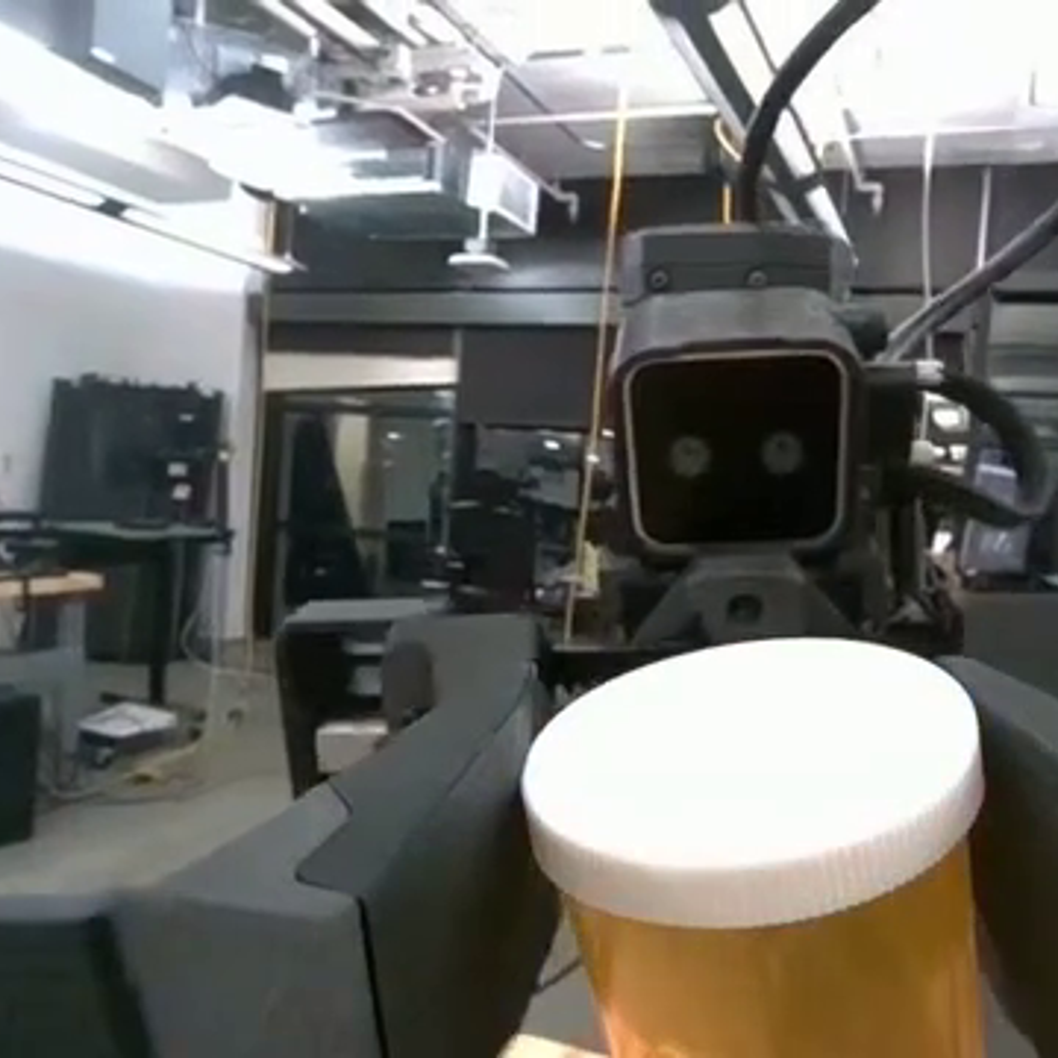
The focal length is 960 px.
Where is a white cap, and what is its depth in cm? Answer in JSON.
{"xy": [756, 777], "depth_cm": 8.8}
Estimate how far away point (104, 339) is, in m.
4.700
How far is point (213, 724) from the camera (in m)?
4.700
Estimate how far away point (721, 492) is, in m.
0.191
